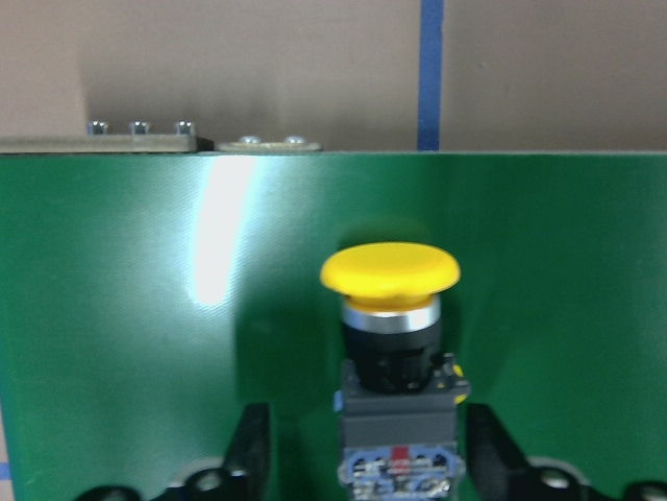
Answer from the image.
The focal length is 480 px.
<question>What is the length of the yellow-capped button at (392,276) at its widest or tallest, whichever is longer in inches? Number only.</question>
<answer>1.7</answer>
